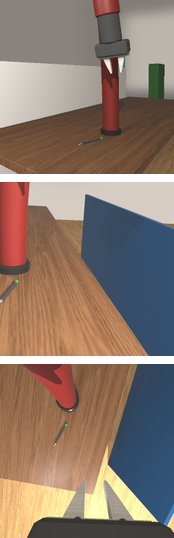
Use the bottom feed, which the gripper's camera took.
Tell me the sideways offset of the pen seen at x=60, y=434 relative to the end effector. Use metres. 0.130 metres left
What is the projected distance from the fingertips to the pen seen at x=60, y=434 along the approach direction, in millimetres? 250 millimetres
